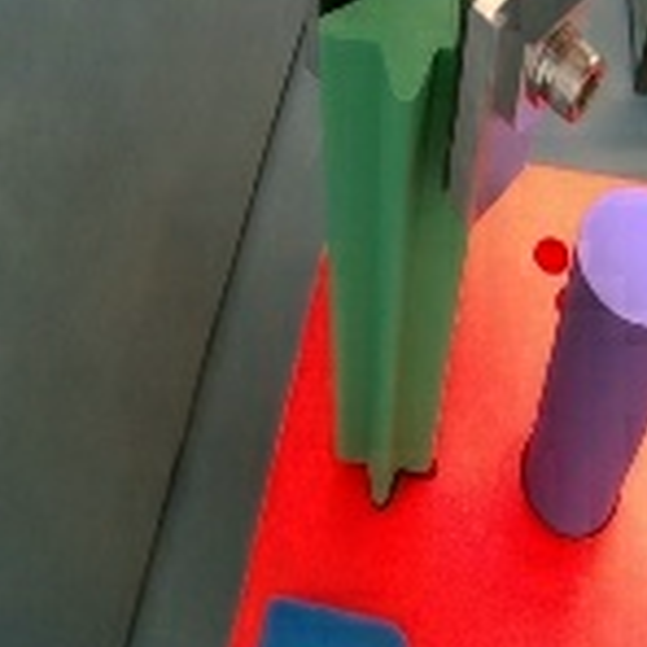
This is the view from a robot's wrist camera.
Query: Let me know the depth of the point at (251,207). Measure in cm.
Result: The point at (251,207) sits 38.1 centimetres from the camera.
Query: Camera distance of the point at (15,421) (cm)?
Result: From the viewpoint of this photo, the point at (15,421) is 27.2 centimetres away.
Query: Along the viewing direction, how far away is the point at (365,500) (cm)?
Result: The point at (365,500) has a depth from the camera of 25.3 centimetres.
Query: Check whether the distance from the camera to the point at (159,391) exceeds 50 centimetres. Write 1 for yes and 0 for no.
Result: 0
